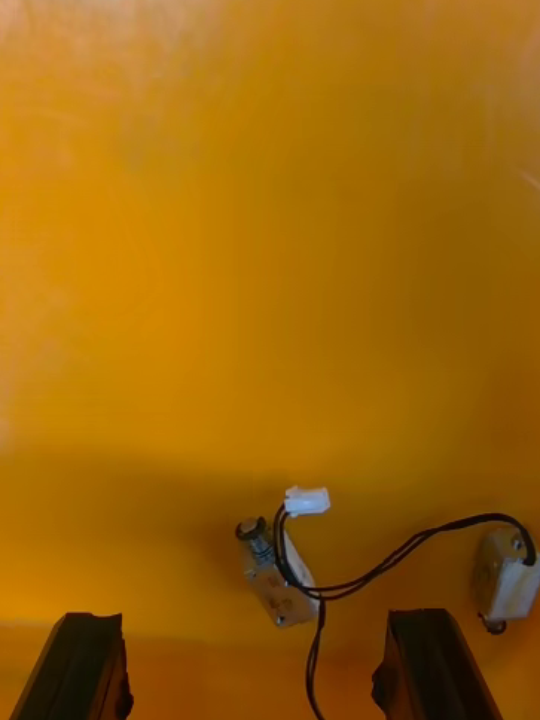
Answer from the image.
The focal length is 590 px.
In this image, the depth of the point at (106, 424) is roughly 116 millimeters.
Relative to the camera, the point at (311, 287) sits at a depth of 106 millimeters.
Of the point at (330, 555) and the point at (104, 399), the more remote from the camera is the point at (330, 555).
